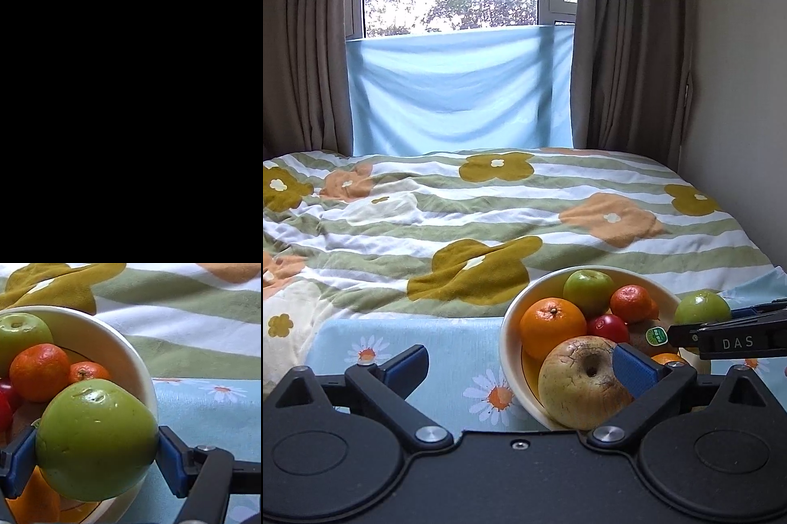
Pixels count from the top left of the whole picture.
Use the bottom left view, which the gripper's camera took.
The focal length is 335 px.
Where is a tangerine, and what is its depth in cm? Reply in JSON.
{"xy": [40, 372], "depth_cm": 19.7}
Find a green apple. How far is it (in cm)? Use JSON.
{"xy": [16, 338], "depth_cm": 22.4}
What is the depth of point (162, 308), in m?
0.540
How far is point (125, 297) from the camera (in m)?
0.556
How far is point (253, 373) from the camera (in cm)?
43.6
